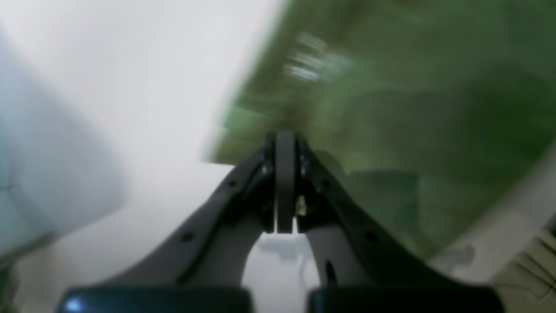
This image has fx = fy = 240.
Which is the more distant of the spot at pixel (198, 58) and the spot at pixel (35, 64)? the spot at pixel (35, 64)
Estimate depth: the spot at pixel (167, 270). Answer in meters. 0.053 metres
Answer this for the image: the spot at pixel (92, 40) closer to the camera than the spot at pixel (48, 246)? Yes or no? yes
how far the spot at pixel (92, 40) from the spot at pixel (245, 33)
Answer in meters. 0.157 metres
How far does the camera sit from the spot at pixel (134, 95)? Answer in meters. 0.220 metres
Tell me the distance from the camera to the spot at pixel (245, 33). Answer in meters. 0.170 metres
